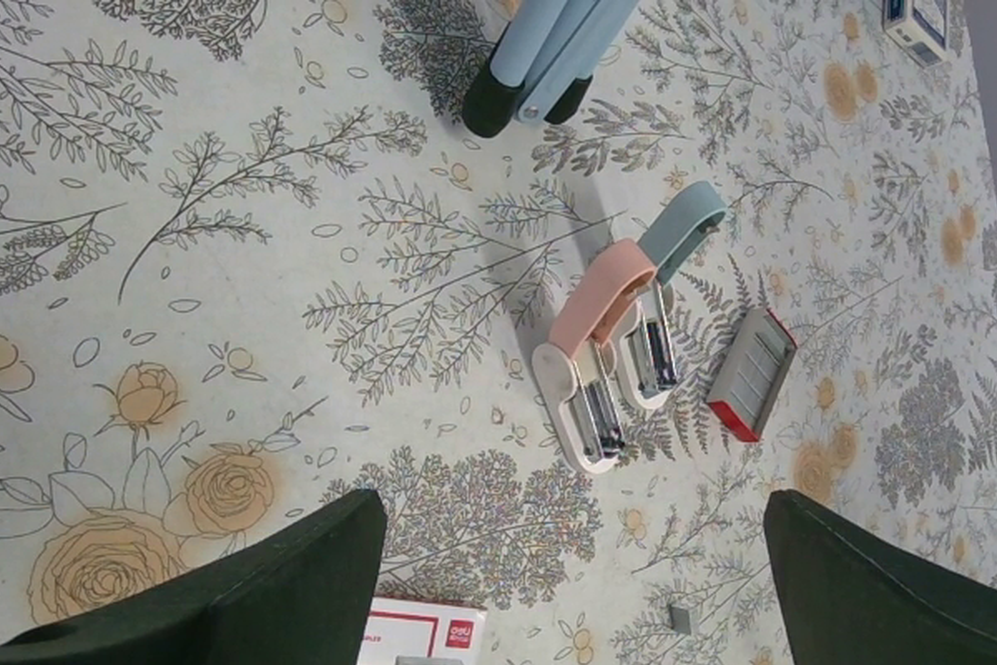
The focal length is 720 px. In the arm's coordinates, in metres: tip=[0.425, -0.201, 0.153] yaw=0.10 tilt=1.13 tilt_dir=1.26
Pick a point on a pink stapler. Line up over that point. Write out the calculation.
Pink stapler: pixel (572, 361)
Going straight down, the gripper lands at: (333, 490)
Offset right in the image ≈ 0.086 m
Offset up in the image ≈ 0.052 m
Image right, in the arm's axes = (cos(yaw), sin(yaw)) = (cos(0.10), sin(0.10)) = (0.995, 0.100)
Image up, in the arm's axes = (-sin(yaw), cos(yaw)) = (-0.100, 0.995)
Move = offset right × image right + offset up × image up = 0.086 × (0.995, 0.100) + 0.052 × (-0.100, 0.995) = (0.080, 0.060) m
Target = tip + move = (0.425, -0.201) + (0.080, 0.060) = (0.505, -0.141) m
Length of the move = √(0.080² + 0.060²) = 0.100 m
Lined up before moving (within 0.02 m)? 0.100 ≥ 0.02, so no
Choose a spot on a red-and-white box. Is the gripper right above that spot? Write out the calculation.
Red-and-white box: pixel (411, 627)
Going straight down, the gripper lands at: (333, 490)
Offset right in the image ≈ 0.023 m
Offset up in the image ≈ -0.050 m
Image right, in the arm's axes = (cos(yaw), sin(yaw)) = (cos(0.10), sin(0.10)) = (0.995, 0.100)
Image up, in the arm's axes = (-sin(yaw), cos(yaw)) = (-0.100, 0.995)
Move = offset right × image right + offset up × image up = 0.023 × (0.995, 0.100) + (-0.050) × (-0.100, 0.995) = (0.028, -0.047) m
Target = tip + move = (0.425, -0.201) + (0.028, -0.047) = (0.453, -0.248) m
Length of the move = √(0.028² + (-0.047)²) = 0.055 m
Lined up (within 0.02 m)? 0.055 ≥ 0.02, so no
